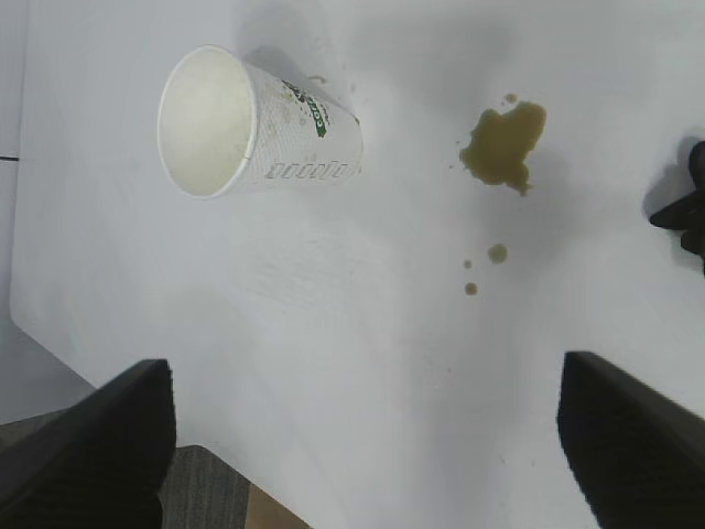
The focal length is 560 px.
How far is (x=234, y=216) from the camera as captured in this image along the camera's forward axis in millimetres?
464

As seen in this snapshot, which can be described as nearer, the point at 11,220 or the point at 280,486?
the point at 280,486

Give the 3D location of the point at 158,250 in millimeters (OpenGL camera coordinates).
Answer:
(-182, 1, -521)

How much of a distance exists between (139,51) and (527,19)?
1.239ft

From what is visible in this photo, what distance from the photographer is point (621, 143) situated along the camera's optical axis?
0.29 metres

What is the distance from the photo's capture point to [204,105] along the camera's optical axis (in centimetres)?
30.5

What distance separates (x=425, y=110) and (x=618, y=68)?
11.1 cm

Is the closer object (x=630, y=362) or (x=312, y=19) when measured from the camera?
(x=630, y=362)

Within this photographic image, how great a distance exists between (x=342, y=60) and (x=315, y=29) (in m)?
0.04

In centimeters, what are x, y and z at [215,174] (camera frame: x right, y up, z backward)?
(-7.5, 4.1, -30.3)

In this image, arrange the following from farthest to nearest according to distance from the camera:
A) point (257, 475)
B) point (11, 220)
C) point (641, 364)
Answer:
point (11, 220)
point (257, 475)
point (641, 364)

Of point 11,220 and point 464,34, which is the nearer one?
point 464,34

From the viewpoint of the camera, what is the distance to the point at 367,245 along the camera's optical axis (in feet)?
1.26

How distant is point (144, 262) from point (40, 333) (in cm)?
21.5

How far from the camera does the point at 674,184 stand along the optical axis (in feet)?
0.90

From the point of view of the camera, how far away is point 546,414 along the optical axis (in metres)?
0.32

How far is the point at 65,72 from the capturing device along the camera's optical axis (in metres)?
0.61

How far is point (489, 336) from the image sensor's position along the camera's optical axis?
334 millimetres

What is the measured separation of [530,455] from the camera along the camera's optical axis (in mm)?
320

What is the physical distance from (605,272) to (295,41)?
26.9 cm

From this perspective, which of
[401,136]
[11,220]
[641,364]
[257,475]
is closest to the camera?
[641,364]

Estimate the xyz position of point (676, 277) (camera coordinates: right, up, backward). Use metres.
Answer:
(0.154, -0.012, -0.275)

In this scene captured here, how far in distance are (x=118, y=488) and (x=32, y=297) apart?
2.154 feet
